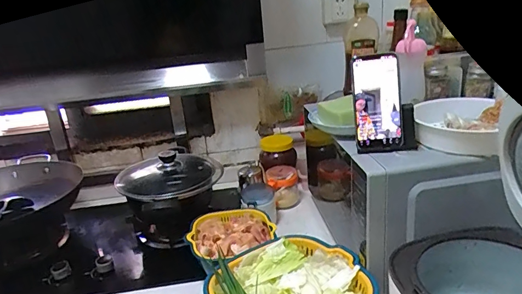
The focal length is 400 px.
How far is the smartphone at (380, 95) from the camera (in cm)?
66.3
